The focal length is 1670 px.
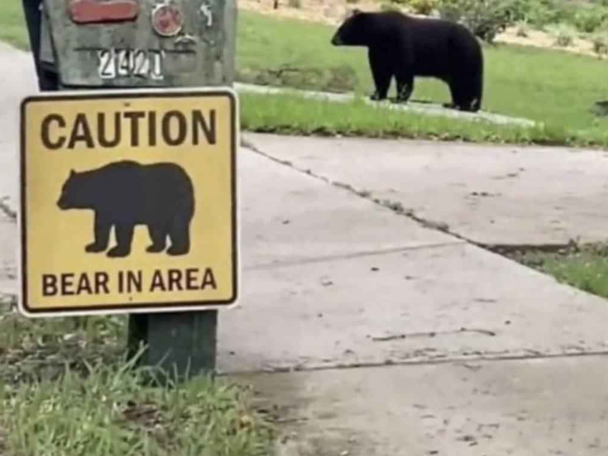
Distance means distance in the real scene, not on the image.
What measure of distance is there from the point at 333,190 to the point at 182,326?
3611 mm

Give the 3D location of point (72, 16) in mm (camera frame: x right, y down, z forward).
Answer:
(-567, -517, 4086)

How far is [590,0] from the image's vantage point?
40.7 m

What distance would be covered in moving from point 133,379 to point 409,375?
0.77 metres

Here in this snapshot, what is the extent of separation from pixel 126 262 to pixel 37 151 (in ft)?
1.14

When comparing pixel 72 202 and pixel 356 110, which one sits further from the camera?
pixel 356 110

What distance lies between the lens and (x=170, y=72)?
416 centimetres

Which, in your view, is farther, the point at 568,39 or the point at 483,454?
the point at 568,39

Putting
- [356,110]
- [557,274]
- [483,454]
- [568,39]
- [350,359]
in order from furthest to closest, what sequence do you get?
[568,39] > [356,110] > [557,274] > [350,359] > [483,454]

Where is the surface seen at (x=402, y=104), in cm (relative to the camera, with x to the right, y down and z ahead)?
(84, -106, 1430)

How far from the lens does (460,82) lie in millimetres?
15968

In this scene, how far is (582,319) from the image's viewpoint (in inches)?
202

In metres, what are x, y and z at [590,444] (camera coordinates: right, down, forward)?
(0.66, 0.50, 3.86)

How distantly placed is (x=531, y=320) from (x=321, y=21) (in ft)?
83.3

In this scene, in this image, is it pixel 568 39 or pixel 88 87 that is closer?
pixel 88 87

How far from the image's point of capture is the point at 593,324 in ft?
16.6

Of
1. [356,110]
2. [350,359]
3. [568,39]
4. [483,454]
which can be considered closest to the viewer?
[483,454]

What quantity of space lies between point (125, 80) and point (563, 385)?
1.38 metres

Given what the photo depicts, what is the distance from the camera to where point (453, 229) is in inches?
269

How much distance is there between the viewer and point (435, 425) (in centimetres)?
398

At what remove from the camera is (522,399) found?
421cm

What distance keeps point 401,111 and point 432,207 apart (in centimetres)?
484

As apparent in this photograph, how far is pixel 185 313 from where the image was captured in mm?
4203
